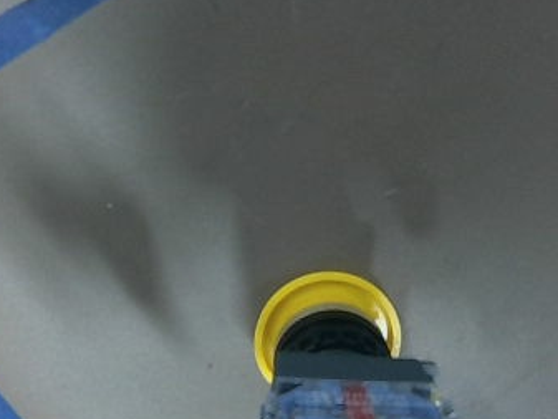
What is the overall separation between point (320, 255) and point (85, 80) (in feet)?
0.246

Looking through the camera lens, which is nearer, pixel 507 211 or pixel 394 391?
pixel 394 391

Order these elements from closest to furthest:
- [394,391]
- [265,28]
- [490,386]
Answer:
[394,391], [265,28], [490,386]

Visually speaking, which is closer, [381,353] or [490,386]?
[381,353]

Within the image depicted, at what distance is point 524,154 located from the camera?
7.83 inches

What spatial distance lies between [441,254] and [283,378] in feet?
0.230

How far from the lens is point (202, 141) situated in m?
0.195

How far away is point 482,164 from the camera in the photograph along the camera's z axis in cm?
19.9

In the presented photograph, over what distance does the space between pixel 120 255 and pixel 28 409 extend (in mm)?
52

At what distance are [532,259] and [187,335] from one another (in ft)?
0.315

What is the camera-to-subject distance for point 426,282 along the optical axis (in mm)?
208

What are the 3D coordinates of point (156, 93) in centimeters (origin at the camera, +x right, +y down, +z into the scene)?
(-3.0, -2.9, 19.2)

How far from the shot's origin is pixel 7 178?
19.6 centimetres

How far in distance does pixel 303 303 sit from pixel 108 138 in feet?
0.218

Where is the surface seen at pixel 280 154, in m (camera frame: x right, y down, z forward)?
(0.000, -0.014, 0.197)

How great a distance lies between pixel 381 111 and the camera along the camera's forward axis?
19.5cm

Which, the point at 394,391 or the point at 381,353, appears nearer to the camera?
the point at 394,391

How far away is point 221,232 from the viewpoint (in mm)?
202

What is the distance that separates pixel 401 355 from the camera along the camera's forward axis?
0.214 metres

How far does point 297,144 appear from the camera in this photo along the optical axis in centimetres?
19.6

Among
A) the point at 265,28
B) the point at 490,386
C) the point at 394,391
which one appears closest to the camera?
the point at 394,391

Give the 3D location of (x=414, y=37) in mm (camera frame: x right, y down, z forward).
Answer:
(34, -43, 190)
